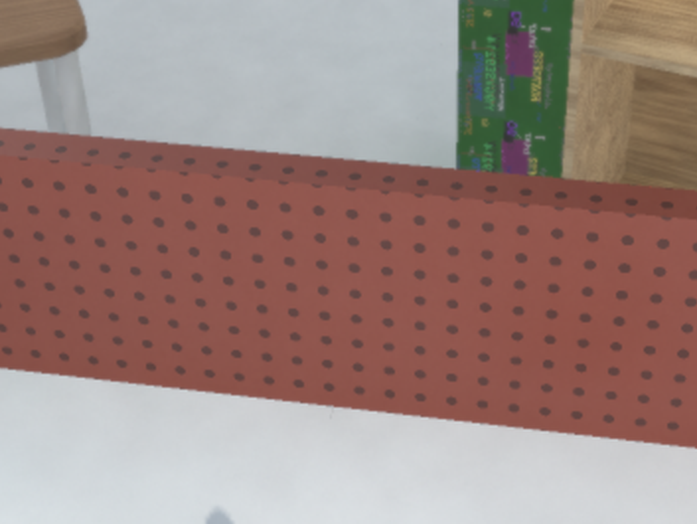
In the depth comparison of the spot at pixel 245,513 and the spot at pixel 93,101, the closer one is the spot at pixel 245,513.
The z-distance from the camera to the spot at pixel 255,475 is 59.7 centimeters.
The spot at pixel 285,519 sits 57.7 centimeters from the camera.
